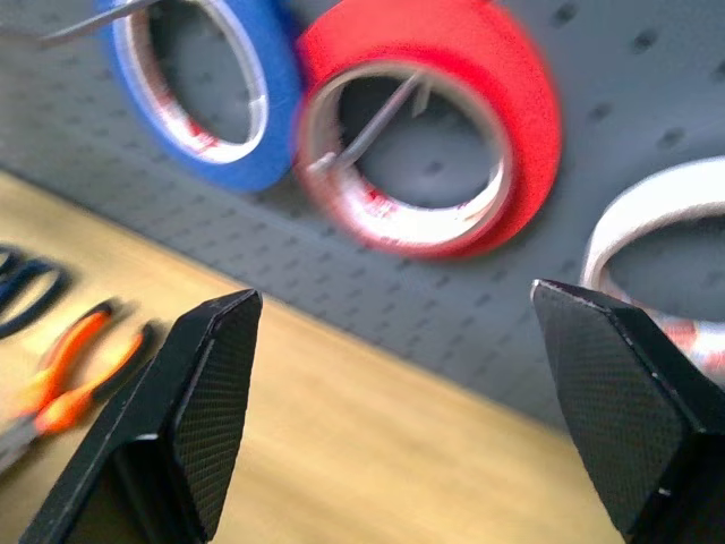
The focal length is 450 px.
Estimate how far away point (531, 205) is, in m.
0.196
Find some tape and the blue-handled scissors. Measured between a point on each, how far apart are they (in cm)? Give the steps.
Tape: pixel (477, 59), depth ≈ 16.0 cm
Blue-handled scissors: pixel (18, 271), depth ≈ 35.5 cm
Offset in the image plane ≈ 32.6 cm
Depth offset = 35.5 − 16.0 = 19.5 cm
Total distance = √(offset in the image plane² + depth offset²) = √(32.6² + 19.5²) = 38.0 cm
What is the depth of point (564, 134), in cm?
17.7
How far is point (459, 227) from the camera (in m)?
0.214
